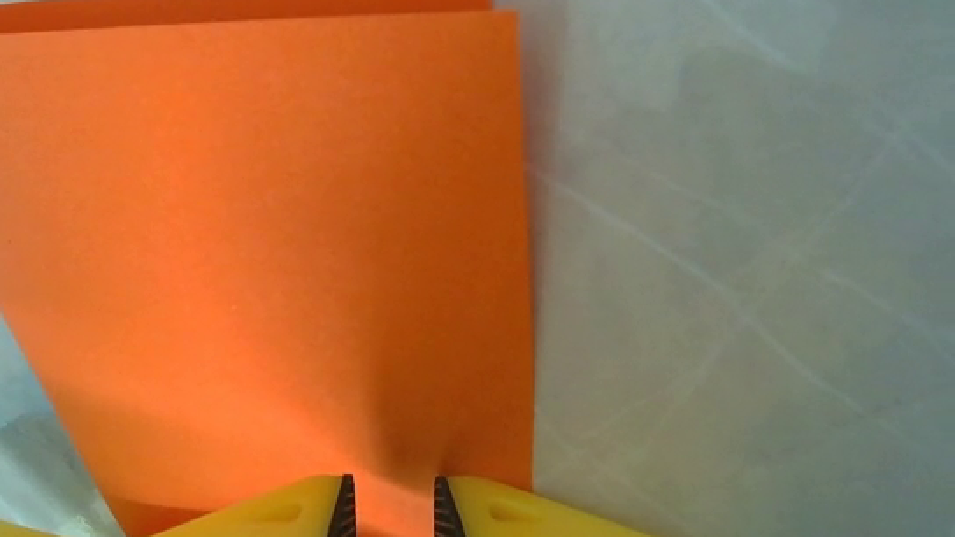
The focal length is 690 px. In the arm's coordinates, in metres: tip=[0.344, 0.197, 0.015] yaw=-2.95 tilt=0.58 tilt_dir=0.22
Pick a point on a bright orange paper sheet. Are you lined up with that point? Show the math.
Bright orange paper sheet: at (236, 207)
Going straight down, the gripper lands at: (405, 498)
Error right in the picture ≈ -0.021 m
Error up in the picture ≈ 0.040 m
Picture right, in the arm's axes = (cos(yaw), sin(yaw)) = (cos(-2.95), sin(-2.95)) = (-0.982, -0.190)
Picture up, in the arm's axes = (-sin(yaw), cos(yaw)) = (0.190, -0.982)
Move = error right × picture right + error up × picture up = -0.021 × (-0.982, -0.190) + 0.040 × (0.190, -0.982) = (0.028, -0.035) m
Target = tip + move = (0.344, 0.197) + (0.028, -0.035) = (0.372, 0.162) m
Distance to move = √(0.028² + (-0.035)²) = 0.045 m
Lined up (within 0.02 m)? 0.045 ≥ 0.02, so no
